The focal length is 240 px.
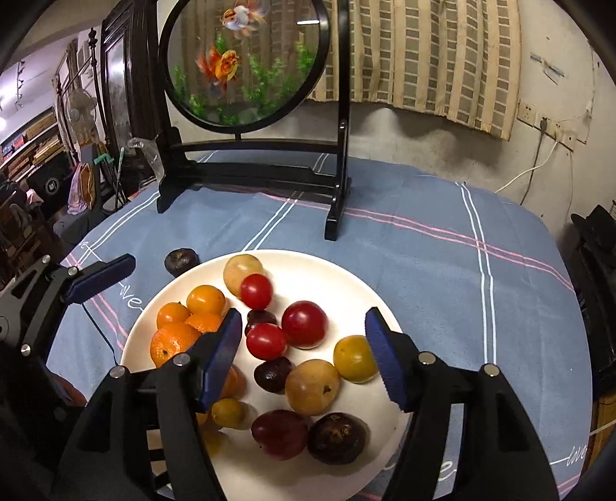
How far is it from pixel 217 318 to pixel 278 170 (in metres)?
0.259

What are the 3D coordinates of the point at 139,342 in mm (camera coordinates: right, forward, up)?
(-162, 177, -89)

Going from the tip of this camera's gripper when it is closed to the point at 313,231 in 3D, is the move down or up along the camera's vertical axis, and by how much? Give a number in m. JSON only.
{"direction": "up", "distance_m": 0.065}

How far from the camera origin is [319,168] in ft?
1.483

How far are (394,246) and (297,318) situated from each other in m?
0.171

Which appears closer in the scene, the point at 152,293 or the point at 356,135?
the point at 152,293

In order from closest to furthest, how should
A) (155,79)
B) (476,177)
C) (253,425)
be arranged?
(253,425) < (155,79) < (476,177)

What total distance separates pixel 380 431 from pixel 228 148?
414 millimetres

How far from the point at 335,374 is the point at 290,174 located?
0.297 meters

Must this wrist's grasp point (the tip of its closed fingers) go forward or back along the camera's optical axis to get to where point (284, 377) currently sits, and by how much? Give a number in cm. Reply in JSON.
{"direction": "forward", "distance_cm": 3.0}

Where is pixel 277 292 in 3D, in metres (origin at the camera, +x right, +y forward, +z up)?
(-0.029, 0.238, -0.042)

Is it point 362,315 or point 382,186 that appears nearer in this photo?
point 362,315

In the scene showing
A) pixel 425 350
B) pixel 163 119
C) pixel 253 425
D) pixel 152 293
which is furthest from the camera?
pixel 163 119

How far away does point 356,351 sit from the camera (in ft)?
0.522

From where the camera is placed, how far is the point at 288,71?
0.247 metres

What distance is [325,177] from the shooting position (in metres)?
0.342

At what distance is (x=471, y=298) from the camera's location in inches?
8.46

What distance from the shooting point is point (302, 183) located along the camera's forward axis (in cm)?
35.8

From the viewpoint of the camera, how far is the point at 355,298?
21.2 cm

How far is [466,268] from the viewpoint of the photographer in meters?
0.245

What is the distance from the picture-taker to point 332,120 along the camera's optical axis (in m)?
0.843

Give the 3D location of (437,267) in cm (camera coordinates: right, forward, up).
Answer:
(15.9, 25.4, -1.9)

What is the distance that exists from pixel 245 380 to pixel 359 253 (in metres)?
0.196

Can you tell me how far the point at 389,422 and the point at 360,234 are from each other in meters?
0.237

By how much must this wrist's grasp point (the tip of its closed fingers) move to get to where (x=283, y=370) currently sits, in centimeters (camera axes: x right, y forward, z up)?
(-1.7, 3.3, -5.3)

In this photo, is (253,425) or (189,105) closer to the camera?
(253,425)

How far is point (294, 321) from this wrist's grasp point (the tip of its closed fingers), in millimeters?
60
